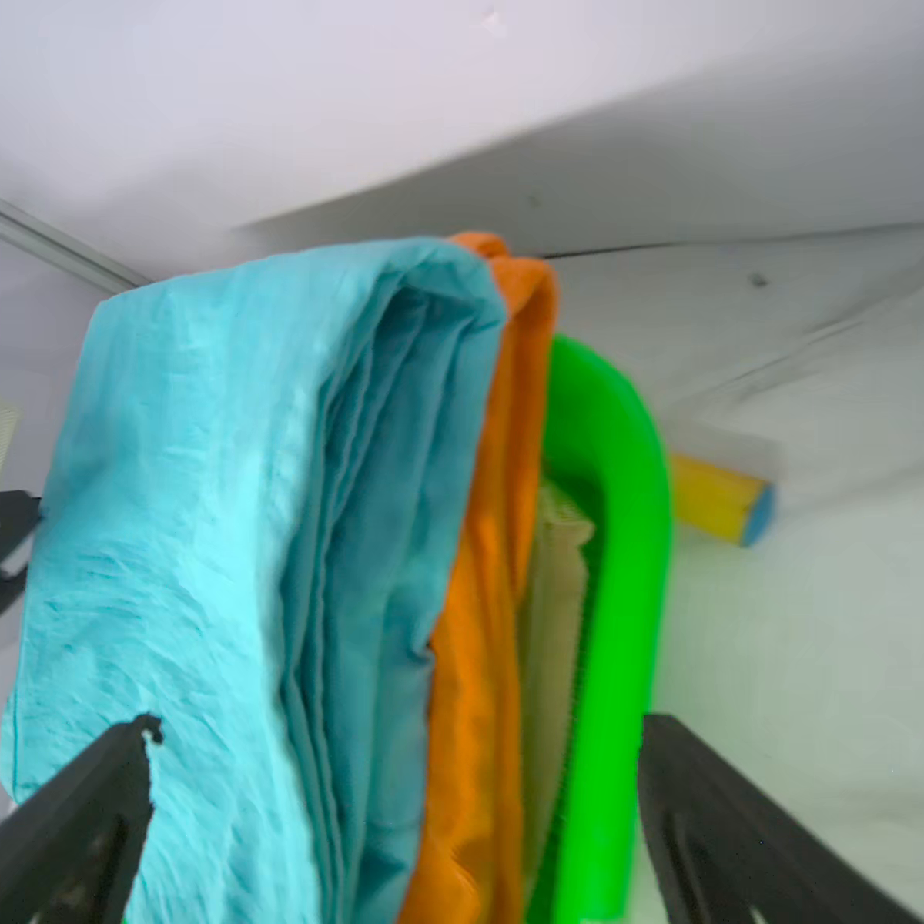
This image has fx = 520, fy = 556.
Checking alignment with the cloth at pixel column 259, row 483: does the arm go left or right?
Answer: left
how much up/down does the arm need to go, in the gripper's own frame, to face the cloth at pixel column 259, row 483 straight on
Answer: up: 0.7 in
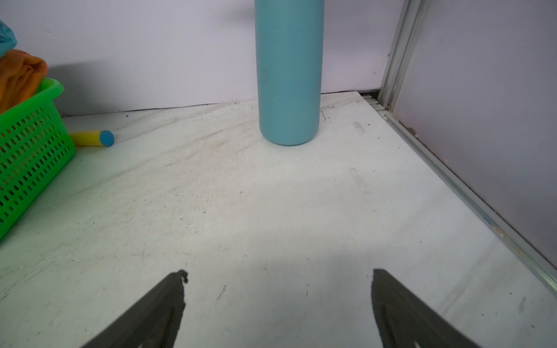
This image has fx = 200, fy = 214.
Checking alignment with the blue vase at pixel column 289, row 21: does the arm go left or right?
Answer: right
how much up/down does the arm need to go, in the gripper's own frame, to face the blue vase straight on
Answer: up: 5.3 in
